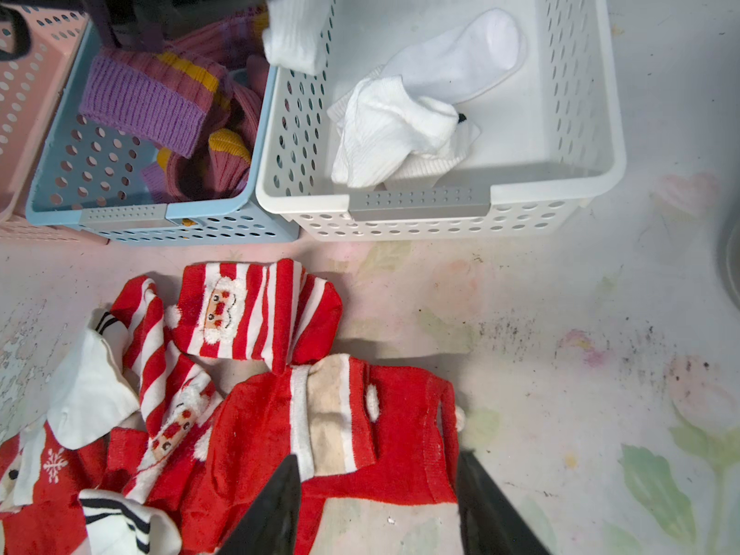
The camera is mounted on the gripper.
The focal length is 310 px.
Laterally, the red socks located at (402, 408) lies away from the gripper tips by two centimetres right.
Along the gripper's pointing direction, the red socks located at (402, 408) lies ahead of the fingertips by ten centimetres.
